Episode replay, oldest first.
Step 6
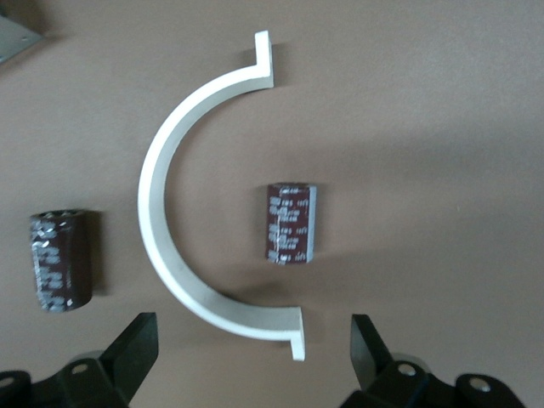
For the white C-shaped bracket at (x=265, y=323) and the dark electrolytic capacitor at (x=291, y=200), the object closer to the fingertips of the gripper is the white C-shaped bracket.
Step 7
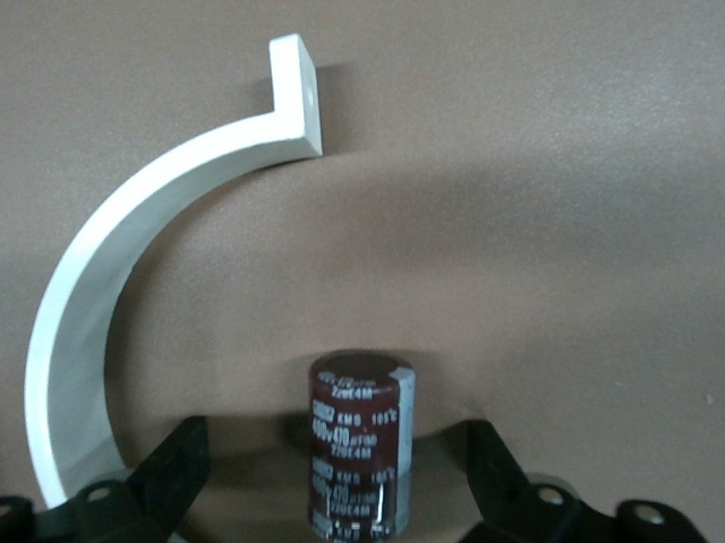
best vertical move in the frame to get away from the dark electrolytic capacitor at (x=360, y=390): down
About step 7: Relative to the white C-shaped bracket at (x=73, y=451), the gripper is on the right.
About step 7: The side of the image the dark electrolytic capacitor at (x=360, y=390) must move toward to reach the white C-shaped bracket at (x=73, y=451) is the left.
